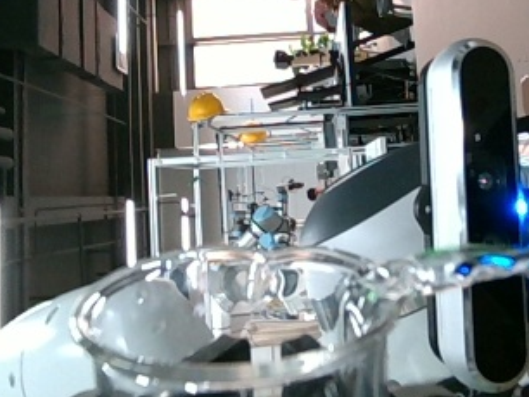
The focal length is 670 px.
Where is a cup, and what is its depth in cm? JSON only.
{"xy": [201, 332], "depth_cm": 14.1}
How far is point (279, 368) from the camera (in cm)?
10.3
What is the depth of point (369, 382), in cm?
11.0
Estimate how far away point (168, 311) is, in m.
0.136
